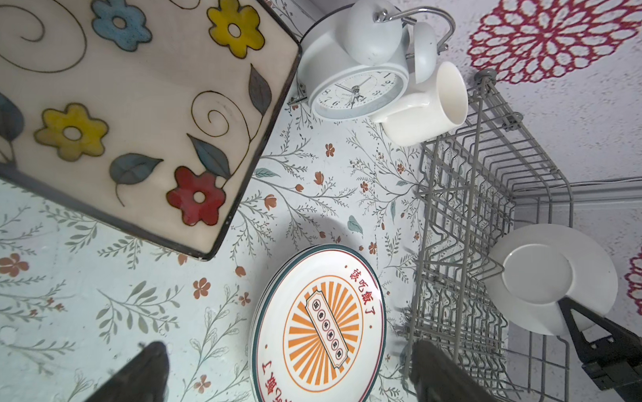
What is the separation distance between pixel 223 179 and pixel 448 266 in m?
0.411

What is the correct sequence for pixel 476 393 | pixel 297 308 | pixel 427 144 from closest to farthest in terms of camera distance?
pixel 476 393 → pixel 297 308 → pixel 427 144

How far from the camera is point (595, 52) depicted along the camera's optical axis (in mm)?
369

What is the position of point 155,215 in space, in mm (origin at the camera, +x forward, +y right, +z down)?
(164, -108, 9)

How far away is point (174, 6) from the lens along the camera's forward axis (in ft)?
0.612

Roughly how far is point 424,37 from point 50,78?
0.263m

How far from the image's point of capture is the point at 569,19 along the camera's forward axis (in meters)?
0.338

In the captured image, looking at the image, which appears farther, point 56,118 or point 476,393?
point 56,118

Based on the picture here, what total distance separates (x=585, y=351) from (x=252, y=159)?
1.739 ft

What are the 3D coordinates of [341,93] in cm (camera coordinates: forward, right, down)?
(26.5, 1.8, -9.9)

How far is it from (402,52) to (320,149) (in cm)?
12.5

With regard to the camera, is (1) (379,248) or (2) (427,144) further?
(2) (427,144)

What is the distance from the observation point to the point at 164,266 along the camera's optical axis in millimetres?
209

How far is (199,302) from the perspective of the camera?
0.224 meters

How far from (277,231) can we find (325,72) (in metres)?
0.150

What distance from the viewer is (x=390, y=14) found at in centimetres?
19.8

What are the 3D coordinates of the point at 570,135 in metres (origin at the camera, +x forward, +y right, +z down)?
(0.510, 0.436, -0.107)

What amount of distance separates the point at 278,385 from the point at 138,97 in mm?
249

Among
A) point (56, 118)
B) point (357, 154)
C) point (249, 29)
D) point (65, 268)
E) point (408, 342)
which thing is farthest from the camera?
point (408, 342)

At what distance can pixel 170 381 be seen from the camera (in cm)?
20.5

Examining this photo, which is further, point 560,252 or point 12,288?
point 560,252

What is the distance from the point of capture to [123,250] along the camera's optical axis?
19.3 cm

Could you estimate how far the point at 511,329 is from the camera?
596 millimetres
